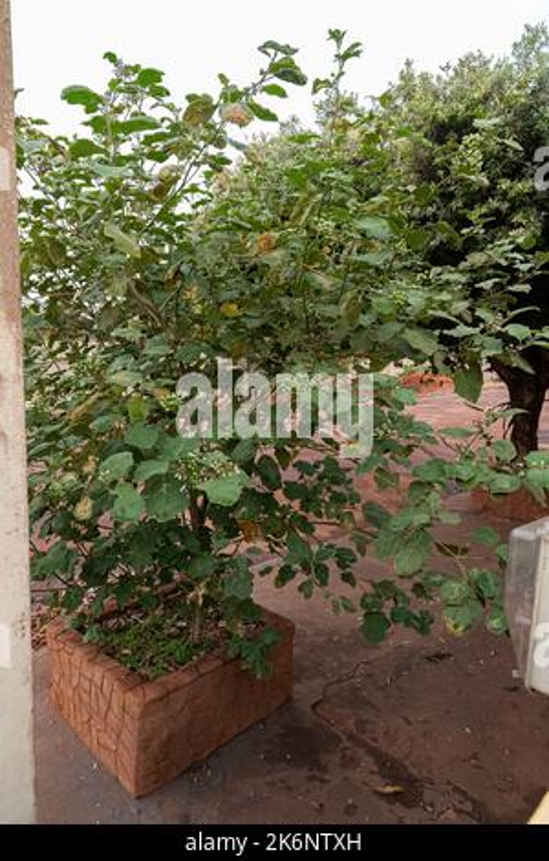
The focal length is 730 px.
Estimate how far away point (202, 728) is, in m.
2.74
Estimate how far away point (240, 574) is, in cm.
239.9
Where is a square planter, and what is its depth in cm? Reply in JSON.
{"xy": [161, 706], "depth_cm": 256.9}
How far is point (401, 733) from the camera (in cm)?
295.0
